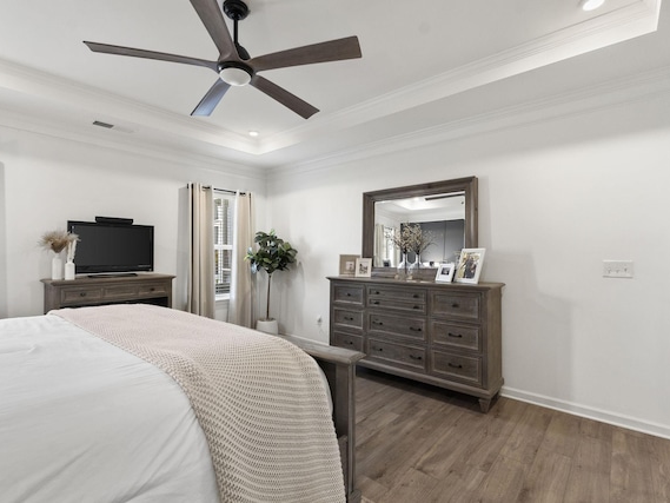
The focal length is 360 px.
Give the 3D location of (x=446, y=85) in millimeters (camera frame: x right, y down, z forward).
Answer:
(899, -1338, 2910)

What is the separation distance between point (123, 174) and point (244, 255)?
1.73 meters

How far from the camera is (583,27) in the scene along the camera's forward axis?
7.58ft

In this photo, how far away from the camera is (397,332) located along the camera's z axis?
3.30 m

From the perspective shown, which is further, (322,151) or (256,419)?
(322,151)

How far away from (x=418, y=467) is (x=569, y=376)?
158 centimetres

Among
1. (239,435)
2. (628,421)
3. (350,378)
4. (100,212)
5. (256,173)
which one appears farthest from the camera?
(256,173)

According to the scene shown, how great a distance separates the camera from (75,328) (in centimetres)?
190

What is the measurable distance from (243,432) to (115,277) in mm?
2958

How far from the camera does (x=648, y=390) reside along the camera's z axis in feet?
8.41

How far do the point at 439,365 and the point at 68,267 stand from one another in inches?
137

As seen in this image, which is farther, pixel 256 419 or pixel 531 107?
pixel 531 107

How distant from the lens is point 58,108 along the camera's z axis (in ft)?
10.3

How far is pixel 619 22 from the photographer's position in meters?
2.22

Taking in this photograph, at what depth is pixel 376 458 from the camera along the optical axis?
2.17 metres

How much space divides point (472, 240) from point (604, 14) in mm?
1767

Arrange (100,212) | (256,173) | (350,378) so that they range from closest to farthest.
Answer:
(350,378) < (100,212) < (256,173)

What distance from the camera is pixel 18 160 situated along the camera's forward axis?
327 cm

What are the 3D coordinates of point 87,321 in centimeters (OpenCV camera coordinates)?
(-139, 39, 199)

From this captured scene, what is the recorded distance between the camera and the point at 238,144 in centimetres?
437

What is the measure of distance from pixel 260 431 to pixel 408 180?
3.11 meters

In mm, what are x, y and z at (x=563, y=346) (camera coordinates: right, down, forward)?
(1817, 759, 2894)

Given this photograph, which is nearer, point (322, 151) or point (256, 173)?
point (322, 151)
